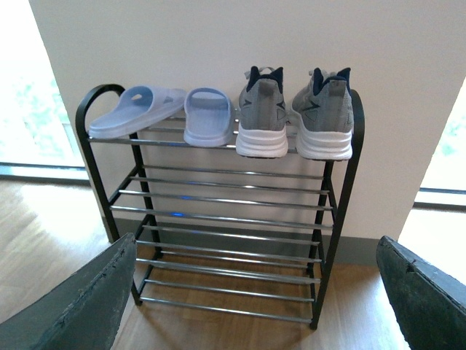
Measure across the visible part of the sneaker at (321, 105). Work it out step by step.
Physical size ~ 13.3 cm
Opposite edges: (321, 71), (321, 159)
Size in pixels = 159 - 71 = 88 px
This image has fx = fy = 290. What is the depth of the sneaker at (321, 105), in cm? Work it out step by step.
Depth = focal length * physical size / size in pixels = 290 * 13.3 / 88 = 43.8 cm
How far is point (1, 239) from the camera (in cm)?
104.3
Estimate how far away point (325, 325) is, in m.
0.756
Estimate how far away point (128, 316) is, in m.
0.792
